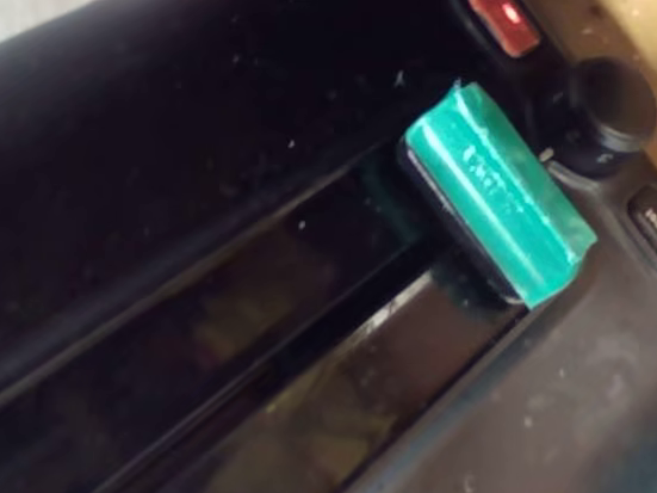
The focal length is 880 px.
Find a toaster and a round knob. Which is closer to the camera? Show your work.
Toaster: pixel (82, 158), depth: about 20.5 cm
Round knob: pixel (607, 109), depth: about 27.5 cm
Compare the depths: 20.5 < 27.5
Answer: toaster
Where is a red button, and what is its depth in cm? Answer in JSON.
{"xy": [504, 18], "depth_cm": 29.0}
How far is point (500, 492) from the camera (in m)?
0.229
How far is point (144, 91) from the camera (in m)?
0.219
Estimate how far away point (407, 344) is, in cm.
22.9
